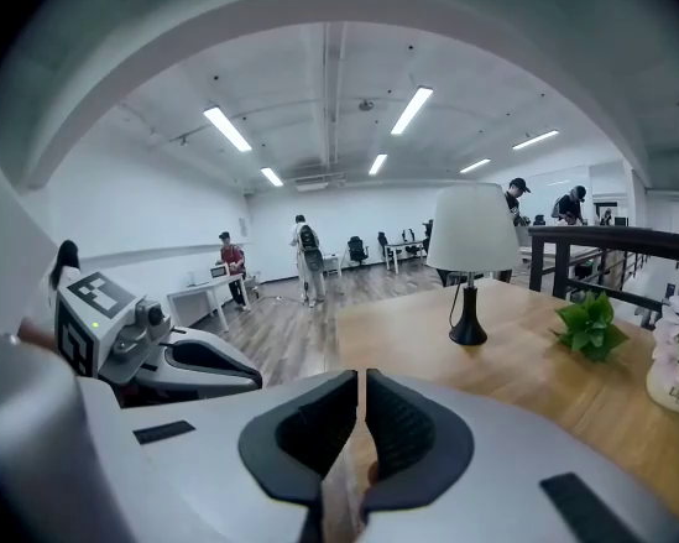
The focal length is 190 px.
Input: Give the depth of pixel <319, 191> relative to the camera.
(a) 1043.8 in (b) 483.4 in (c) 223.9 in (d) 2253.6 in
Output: c
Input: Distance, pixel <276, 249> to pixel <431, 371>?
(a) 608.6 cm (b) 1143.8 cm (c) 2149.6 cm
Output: a
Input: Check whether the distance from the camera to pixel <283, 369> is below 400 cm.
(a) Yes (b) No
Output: a
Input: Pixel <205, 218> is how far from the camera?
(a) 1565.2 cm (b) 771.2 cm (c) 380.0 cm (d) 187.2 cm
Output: c
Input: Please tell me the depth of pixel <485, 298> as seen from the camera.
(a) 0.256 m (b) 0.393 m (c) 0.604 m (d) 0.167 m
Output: c
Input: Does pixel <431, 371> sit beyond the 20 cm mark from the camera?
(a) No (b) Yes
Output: b
